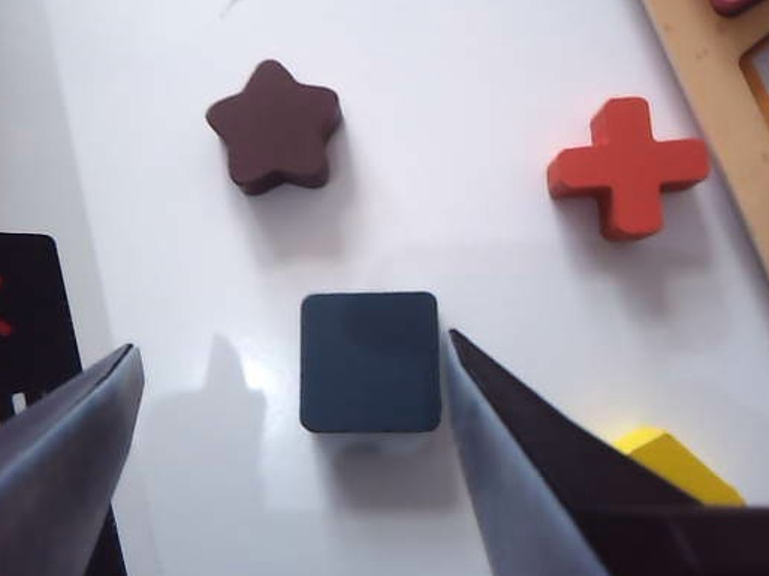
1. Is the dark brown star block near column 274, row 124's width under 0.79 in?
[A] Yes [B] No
B
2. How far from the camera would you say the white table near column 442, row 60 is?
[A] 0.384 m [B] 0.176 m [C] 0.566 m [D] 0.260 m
B
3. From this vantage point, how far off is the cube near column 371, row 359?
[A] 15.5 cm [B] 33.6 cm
A
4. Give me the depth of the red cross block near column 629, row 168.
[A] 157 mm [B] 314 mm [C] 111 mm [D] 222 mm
A
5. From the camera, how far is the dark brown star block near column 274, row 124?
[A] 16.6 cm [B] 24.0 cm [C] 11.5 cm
A
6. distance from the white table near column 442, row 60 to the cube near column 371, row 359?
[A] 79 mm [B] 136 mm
A
